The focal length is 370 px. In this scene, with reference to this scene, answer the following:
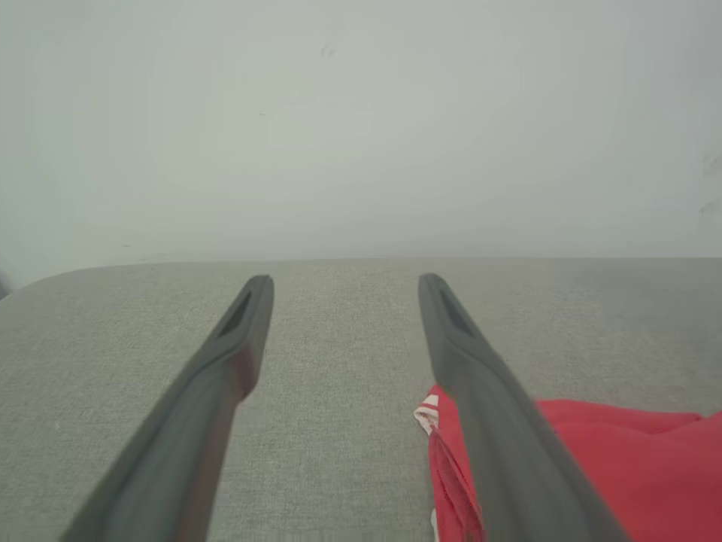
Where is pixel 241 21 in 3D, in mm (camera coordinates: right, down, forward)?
(-171, -354, 503)

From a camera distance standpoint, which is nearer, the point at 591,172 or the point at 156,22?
the point at 156,22

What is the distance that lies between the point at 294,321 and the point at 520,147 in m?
0.497

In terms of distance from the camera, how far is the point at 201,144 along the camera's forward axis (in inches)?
23.13

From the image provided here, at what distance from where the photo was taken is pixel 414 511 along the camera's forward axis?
0.697ft

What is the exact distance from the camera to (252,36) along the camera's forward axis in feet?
1.683

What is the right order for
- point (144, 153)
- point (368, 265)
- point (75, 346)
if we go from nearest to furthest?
1. point (75, 346)
2. point (368, 265)
3. point (144, 153)

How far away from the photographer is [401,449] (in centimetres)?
24.4

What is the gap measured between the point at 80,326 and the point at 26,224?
46.5 cm

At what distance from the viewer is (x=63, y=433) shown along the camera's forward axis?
0.812ft

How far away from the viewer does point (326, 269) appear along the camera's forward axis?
46.6 cm

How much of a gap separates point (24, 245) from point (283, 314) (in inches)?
25.04

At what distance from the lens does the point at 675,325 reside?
36.0 centimetres

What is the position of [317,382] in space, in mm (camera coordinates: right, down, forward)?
(-35, 86, 291)

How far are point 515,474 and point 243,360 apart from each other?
5.4 centimetres

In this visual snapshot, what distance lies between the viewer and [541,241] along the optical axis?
0.716m

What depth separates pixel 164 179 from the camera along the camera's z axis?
61.4cm

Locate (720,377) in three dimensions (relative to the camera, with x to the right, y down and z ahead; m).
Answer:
(0.301, 0.090, 0.299)

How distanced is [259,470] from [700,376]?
35.6cm

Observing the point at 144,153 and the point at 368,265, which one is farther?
the point at 144,153

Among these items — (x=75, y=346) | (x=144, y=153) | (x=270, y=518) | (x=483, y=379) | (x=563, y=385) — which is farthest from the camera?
(x=144, y=153)

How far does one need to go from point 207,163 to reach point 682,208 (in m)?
0.888

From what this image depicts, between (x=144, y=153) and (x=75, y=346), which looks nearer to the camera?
(x=75, y=346)
